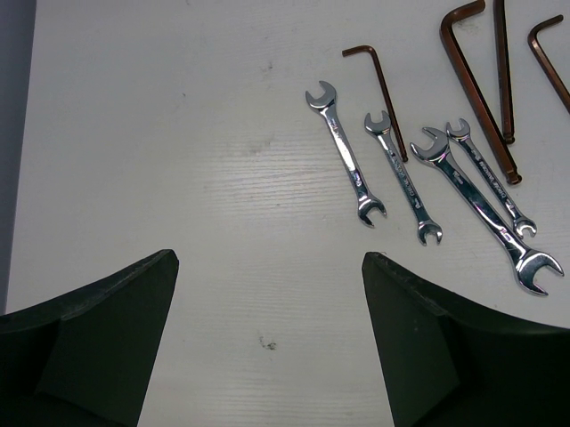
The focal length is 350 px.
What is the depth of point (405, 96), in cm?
32.8
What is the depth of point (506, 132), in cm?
30.5
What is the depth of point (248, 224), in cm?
33.3
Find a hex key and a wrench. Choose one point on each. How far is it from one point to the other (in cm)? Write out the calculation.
Hex key: at (365, 48), depth ≈ 34.0 cm
Wrench: at (380, 129), depth ≈ 32.5 cm
Difference across the image ≈ 8.4 cm
Depth difference = 34.0 - 32.5 = 1.5 cm
Straight-line distance = √(difference across the image² + depth difference²) = √(8.4² + 1.5²) = 8.5 cm
